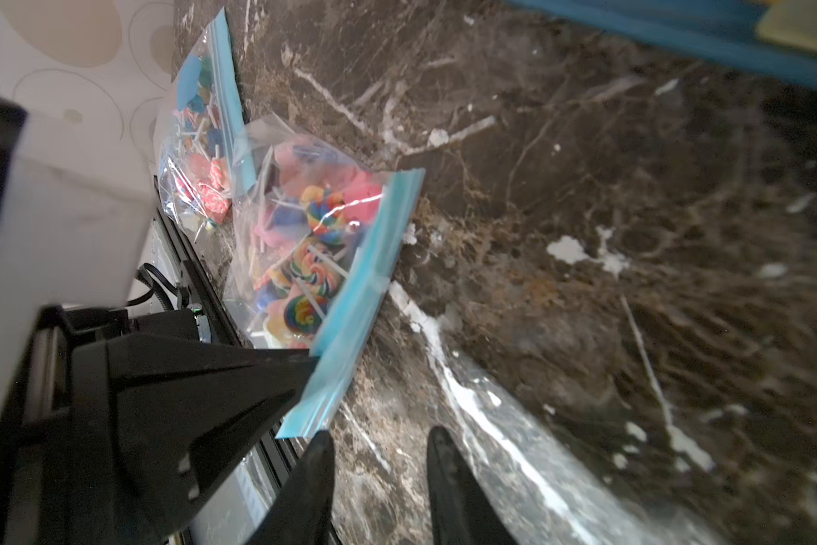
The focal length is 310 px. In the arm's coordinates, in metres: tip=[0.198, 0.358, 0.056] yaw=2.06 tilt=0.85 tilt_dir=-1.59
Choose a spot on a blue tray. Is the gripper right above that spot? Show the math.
Blue tray: pixel (706, 29)
Going straight down, the gripper lands at: (458, 394)
Offset right in the picture ≈ 0.063 m
Offset up in the picture ≈ 0.102 m
Picture right, in the arm's axes = (cos(yaw), sin(yaw)) = (cos(2.06), sin(2.06)) = (-0.470, 0.883)
Picture up, in the arm's axes = (-sin(yaw), cos(yaw)) = (-0.883, -0.470)
Move = offset right × picture right + offset up × picture up = 0.063 × (-0.470, 0.883) + 0.102 × (-0.883, -0.470) = (-0.120, 0.008) m
New position = tip + move = (0.198, 0.358) + (-0.120, 0.008) = (0.078, 0.366) m
Distance to move = √((-0.120)² + 0.008²) = 0.120 m
Lined up (within 0.02 m)? 0.120 ≥ 0.02, so no
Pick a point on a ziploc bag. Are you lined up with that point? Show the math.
Ziploc bag: pixel (201, 127)
Going straight down, the gripper lands at: (458, 394)
Offset right in the picture ≈ -0.241 m
Offset up in the picture ≈ 0.150 m
Picture right, in the arm's axes = (cos(yaw), sin(yaw)) = (cos(2.06), sin(2.06)) = (-0.470, 0.883)
Picture up, in the arm's axes = (-sin(yaw), cos(yaw)) = (-0.883, -0.470)
Move = offset right × picture right + offset up × picture up = -0.241 × (-0.470, 0.883) + 0.150 × (-0.883, -0.470) = (-0.019, -0.283) m
New position = tip + move = (0.198, 0.358) + (-0.019, -0.283) = (0.179, 0.075) m
Distance to move = √((-0.019)² + (-0.283)²) = 0.284 m
Lined up (within 0.02 m)? 0.284 ≥ 0.02, so no
